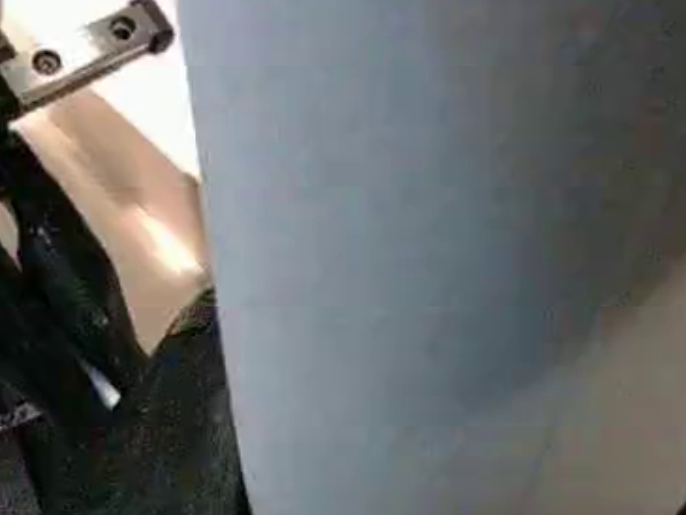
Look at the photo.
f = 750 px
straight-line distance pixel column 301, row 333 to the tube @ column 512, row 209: 20 millimeters
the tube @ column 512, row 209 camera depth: 45 millimeters
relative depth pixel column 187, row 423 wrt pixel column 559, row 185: 32 millimeters
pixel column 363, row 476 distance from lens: 63 millimeters
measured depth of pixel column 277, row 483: 71 millimeters
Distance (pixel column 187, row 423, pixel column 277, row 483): 12 millimeters
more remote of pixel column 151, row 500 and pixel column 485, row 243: pixel column 151, row 500
